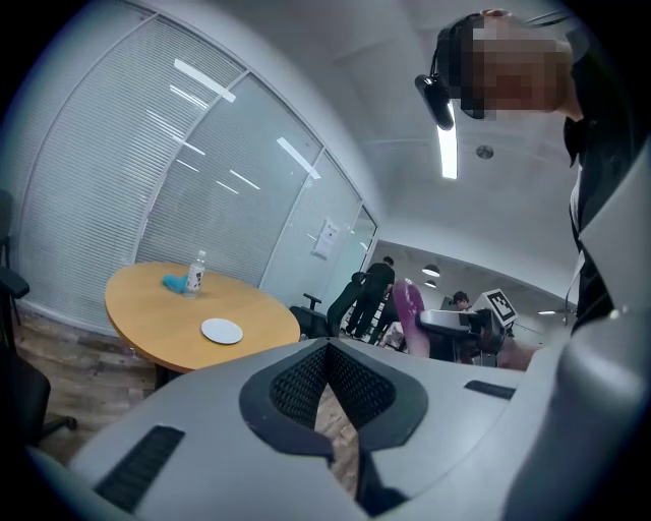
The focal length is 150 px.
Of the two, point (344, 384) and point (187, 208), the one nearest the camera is point (344, 384).
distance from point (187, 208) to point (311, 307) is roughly 1.594 metres
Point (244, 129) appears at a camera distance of 0.925 metres.
